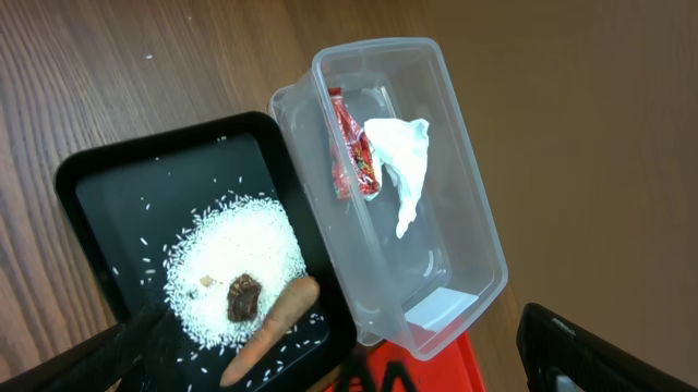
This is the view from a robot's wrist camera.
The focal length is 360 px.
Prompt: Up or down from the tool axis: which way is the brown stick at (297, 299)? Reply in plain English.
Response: For pointing at the brown stick at (297, 299), the required vertical shift in gripper coordinates is down.

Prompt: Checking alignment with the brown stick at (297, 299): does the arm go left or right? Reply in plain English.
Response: Relative to the end effector, the brown stick at (297, 299) falls on the left.

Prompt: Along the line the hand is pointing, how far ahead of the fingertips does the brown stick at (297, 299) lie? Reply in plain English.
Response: To be level with the brown stick at (297, 299), the gripper must still advance 0.198 m.

